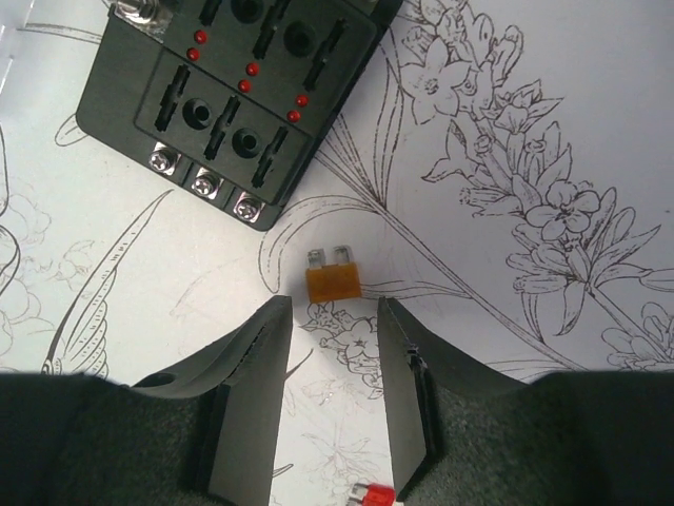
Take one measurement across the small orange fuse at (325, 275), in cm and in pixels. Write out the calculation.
Physical size ~ 1.8 cm
Edges: (305, 278), (357, 271)
Size in the image = sqrt((357 - 305)**2 + (278 - 271)**2) = 52 px
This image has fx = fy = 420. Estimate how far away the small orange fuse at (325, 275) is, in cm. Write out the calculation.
Depth = focal length * physical size / size in the image = 420 * 1.8 / 52 = 14.5 cm
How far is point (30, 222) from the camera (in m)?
0.147
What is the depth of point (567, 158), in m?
0.132
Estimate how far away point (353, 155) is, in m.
0.134
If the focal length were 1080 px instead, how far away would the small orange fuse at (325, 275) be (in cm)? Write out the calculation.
Depth = focal length * physical size / size in the image = 1080 * 1.8 / 52 = 37.4 cm
